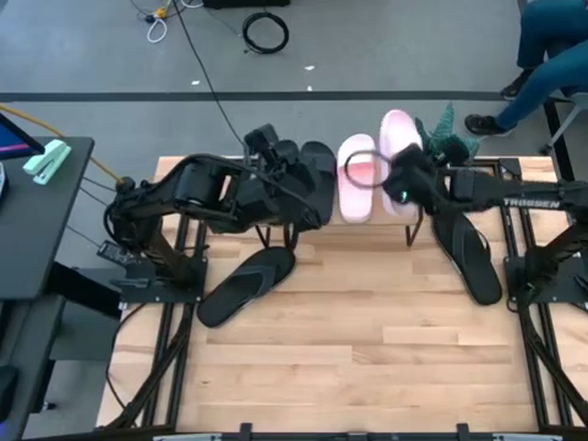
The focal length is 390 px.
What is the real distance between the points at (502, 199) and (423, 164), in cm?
17.0
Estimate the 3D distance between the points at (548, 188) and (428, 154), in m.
0.246
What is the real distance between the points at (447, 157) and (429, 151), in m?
0.043
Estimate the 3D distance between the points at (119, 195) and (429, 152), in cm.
57.3
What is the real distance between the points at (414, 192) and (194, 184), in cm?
37.3
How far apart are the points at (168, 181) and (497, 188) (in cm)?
52.3
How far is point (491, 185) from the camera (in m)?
0.678
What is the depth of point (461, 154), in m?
0.789
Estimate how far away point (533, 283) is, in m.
0.938
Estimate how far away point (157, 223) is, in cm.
69.8
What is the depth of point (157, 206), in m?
0.545
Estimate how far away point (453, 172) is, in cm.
71.4
